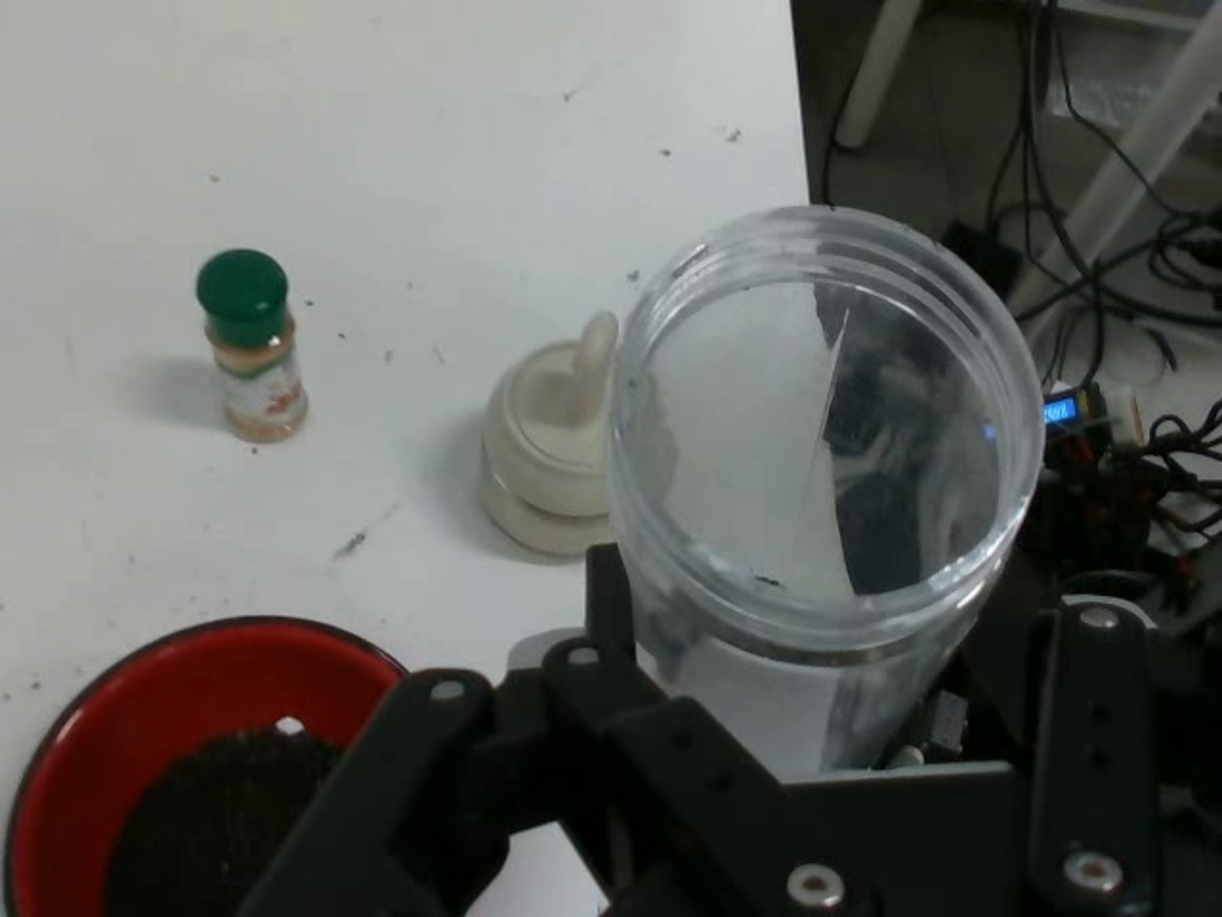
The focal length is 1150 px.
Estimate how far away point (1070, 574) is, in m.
0.83
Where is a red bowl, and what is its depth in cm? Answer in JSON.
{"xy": [239, 673], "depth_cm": 45.2}
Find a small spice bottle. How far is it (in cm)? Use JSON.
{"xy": [243, 285], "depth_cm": 47.3}
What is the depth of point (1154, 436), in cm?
86.1
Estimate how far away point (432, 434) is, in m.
0.57
